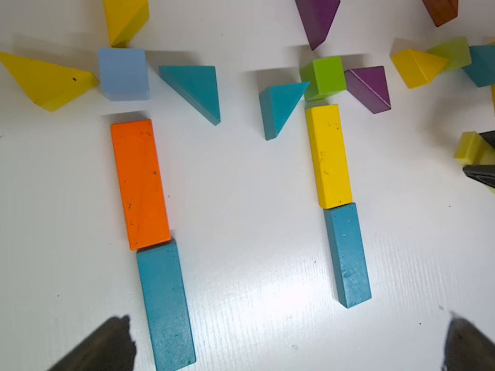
Question: Looking at the green cube located at x=322, y=72, how wide is it?
Answer: Roughly 3 cm

Question: How much length does the teal block located at x=157, y=260 have?
Answer: Roughly 9 cm

Question: Who is nearer to the camera, the teal block located at x=157, y=260 or the green cube located at x=322, y=72?
Answer: The teal block

